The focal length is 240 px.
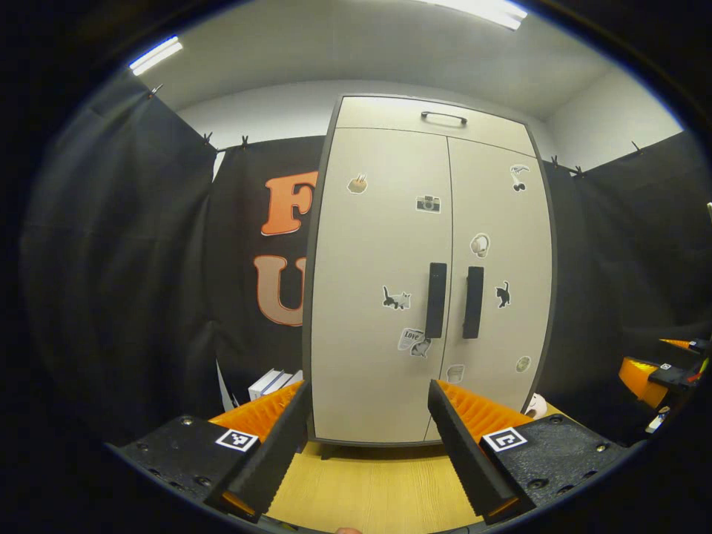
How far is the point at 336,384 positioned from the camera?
0.43 meters

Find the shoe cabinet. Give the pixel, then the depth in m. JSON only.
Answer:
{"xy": [430, 275], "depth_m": 0.393}

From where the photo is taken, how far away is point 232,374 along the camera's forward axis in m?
0.96

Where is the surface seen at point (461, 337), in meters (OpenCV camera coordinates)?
(0.202, 0.155, 0.405)

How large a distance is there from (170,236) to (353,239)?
0.81 metres

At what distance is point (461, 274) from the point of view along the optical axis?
1.355ft

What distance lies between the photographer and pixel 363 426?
0.42m

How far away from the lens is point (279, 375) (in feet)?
2.02

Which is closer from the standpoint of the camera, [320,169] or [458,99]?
[320,169]

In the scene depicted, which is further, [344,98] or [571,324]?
[571,324]

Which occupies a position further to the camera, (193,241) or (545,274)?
(193,241)

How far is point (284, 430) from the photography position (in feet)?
0.27

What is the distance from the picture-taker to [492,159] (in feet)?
1.40

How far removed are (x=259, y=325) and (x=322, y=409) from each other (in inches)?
25.68

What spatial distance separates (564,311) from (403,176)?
3.037 feet

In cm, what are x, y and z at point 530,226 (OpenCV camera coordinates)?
(37.6, -10.2, 40.7)

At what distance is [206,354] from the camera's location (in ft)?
2.96

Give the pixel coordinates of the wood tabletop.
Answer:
(374, 489)

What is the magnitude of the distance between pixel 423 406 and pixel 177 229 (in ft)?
3.57
